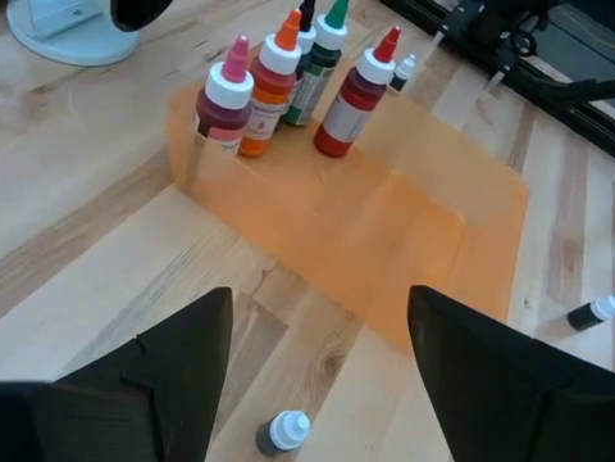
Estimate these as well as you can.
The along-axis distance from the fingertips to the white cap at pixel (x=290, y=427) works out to 6.1 centimetres.
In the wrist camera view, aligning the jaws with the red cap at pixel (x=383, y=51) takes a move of 6.2 centimetres to the right and 7.9 centimetres up.
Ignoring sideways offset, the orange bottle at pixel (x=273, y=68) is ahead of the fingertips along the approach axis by 20.8 centimetres.
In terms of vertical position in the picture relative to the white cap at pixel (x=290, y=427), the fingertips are further up.
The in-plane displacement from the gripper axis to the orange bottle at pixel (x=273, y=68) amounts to 1.9 centimetres to the left and 6.6 centimetres up.
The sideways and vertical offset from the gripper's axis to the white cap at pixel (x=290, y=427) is 0.8 centimetres to the left and 10.2 centimetres down.
